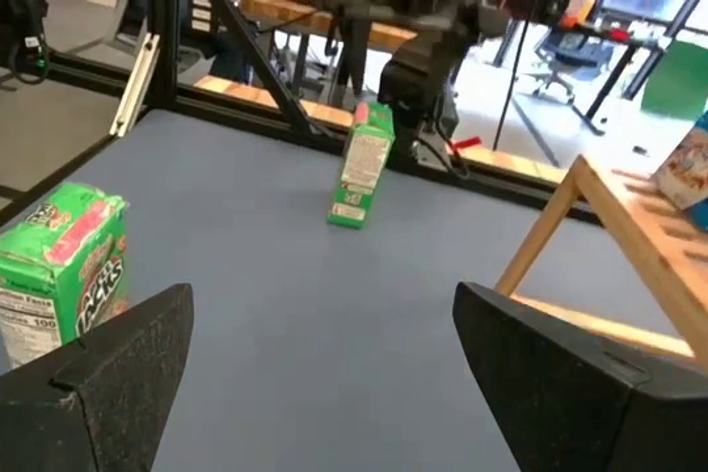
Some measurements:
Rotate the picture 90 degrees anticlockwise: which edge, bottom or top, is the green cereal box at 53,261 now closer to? bottom
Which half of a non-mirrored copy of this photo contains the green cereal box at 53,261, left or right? left
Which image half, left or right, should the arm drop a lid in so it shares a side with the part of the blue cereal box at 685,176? right
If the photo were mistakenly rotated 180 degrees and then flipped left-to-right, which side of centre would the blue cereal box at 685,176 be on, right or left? right
